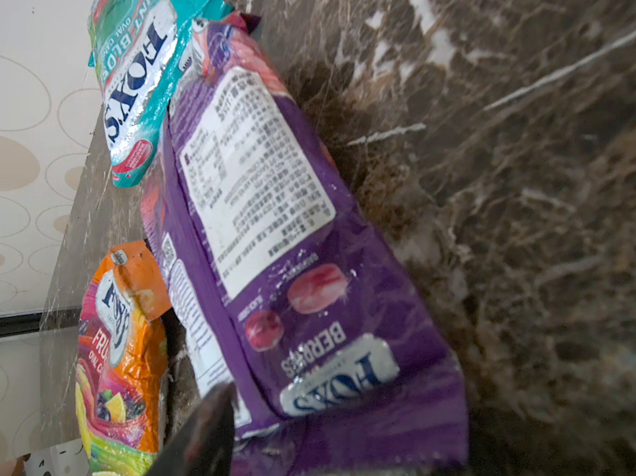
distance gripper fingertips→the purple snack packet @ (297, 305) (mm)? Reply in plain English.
About 24 mm from the purple snack packet @ (297, 305).

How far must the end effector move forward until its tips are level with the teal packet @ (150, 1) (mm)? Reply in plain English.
About 167 mm.

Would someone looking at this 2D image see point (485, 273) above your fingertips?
Yes.

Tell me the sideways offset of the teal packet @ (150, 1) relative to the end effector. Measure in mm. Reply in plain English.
That's 97 mm left.

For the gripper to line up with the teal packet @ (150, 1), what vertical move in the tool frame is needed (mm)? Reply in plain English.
A correction of 95 mm up.

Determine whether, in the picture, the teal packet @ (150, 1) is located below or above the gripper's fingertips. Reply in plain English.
In the picture, the teal packet @ (150, 1) is above the gripper's fingertips.

